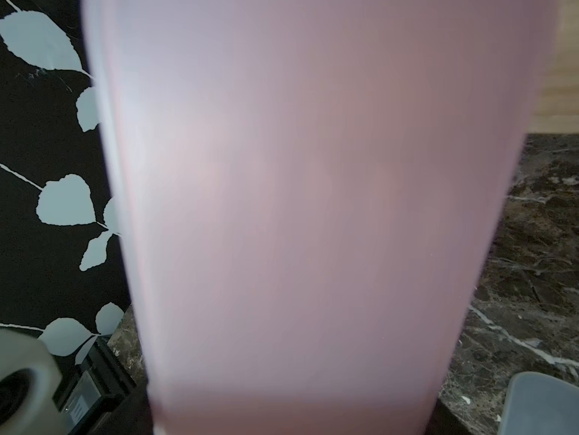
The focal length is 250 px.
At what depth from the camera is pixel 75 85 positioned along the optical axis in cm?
44.5

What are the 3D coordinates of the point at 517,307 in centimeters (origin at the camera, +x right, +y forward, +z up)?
(25.8, 29.5, -9.6)

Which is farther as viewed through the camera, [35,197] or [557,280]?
[35,197]

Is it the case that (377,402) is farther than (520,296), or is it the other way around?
(520,296)

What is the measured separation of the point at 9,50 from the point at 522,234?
0.766m

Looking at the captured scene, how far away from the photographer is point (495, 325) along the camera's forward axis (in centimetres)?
29.5

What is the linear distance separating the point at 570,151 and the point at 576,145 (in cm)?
1.1

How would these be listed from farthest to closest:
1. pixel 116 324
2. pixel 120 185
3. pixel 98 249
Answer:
pixel 116 324 → pixel 98 249 → pixel 120 185

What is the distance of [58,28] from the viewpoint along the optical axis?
0.413 m

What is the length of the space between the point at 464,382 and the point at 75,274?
2.229 feet

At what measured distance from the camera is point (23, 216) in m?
0.424

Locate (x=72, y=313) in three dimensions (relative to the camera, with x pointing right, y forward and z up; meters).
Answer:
(-0.465, 0.511, -0.191)

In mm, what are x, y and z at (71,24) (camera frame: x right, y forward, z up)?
(-360, 409, 296)

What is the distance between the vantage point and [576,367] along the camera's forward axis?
0.841ft

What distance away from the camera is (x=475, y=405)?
27.0cm

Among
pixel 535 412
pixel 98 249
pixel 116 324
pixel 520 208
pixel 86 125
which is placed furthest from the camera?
pixel 116 324

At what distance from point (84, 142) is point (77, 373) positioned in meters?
0.470

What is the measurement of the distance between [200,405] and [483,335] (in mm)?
349

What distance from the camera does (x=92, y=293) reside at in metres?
0.533

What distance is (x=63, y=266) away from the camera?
1.589 ft

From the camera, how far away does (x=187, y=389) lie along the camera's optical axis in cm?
5.7

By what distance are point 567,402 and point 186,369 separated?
0.364 metres

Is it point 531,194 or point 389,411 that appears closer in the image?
point 389,411
